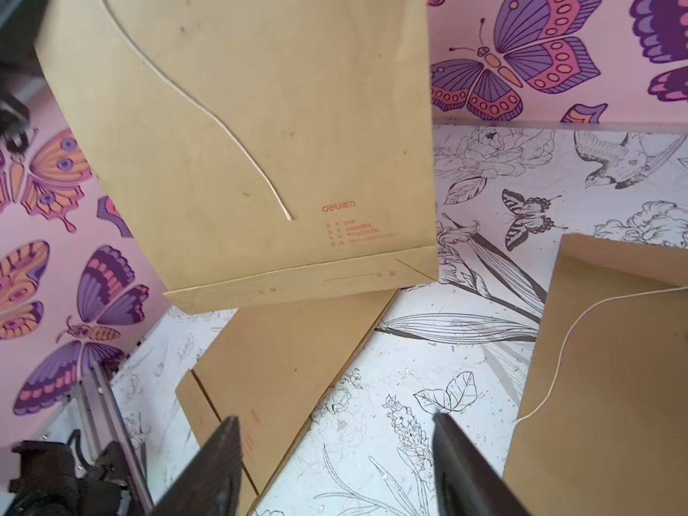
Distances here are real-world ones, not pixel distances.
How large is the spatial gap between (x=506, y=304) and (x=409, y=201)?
8.67 inches

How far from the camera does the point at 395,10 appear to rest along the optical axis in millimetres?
167

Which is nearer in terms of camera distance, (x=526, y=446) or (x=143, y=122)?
(x=143, y=122)

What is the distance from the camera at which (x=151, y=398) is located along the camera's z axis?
548 millimetres

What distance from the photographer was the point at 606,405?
0.964 ft

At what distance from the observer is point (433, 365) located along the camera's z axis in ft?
1.242

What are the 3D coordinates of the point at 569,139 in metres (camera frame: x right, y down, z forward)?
(0.310, -0.154, 0.460)

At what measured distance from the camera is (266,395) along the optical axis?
0.442 m

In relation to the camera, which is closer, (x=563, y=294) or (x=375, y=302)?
(x=563, y=294)

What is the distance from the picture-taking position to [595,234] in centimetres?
37.8

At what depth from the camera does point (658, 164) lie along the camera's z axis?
38.8 centimetres

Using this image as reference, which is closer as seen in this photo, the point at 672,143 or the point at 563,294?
the point at 563,294

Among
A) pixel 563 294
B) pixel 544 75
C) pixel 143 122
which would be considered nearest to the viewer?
pixel 143 122

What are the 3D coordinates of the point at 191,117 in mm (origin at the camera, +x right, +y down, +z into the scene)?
(-99, -84, 207)

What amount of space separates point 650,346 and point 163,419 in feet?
2.008

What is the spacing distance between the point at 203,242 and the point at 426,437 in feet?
0.917

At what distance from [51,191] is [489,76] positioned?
74.4 centimetres

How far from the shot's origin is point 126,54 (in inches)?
7.42

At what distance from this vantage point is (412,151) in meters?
0.208

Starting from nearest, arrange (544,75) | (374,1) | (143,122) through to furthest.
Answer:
(374,1) < (143,122) < (544,75)

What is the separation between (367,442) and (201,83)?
35.0 centimetres

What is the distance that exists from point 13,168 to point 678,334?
863mm

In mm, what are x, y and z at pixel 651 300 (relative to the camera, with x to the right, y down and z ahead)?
(288, 37, 319)
